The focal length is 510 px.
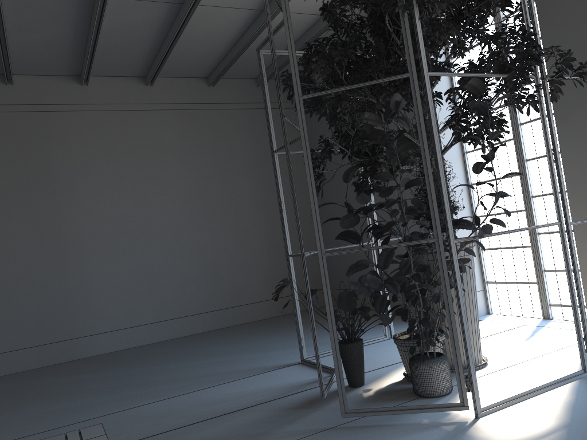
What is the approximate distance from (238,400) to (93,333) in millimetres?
4186

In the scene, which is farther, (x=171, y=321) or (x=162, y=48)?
(x=171, y=321)

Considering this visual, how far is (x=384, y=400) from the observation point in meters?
3.83

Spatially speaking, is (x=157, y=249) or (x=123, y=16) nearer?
(x=123, y=16)

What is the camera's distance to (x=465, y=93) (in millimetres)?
3964

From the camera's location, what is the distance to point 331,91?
3.46m

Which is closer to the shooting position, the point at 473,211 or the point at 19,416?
the point at 19,416

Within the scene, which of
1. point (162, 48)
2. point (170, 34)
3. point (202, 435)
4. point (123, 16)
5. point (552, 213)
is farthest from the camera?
point (162, 48)

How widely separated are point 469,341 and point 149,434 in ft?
7.99

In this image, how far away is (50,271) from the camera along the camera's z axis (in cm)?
751

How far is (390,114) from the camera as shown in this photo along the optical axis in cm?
315

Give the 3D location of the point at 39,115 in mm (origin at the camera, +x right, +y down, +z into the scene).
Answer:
(-3821, -1576, 7659)

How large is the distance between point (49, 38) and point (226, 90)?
10.3ft

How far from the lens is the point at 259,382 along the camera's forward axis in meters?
4.84

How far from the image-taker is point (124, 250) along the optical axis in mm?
8002

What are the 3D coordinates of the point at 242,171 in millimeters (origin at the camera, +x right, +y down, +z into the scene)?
(-910, -869, 9015)

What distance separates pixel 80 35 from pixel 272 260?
15.2 feet

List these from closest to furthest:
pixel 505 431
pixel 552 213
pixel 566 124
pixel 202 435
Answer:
1. pixel 505 431
2. pixel 202 435
3. pixel 566 124
4. pixel 552 213

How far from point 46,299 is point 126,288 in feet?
3.69

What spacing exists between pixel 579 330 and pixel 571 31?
268 cm

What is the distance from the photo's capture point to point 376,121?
3.19 m

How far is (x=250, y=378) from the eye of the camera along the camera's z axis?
16.5 feet

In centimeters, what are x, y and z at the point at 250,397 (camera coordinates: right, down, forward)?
(-37, 154, 438)
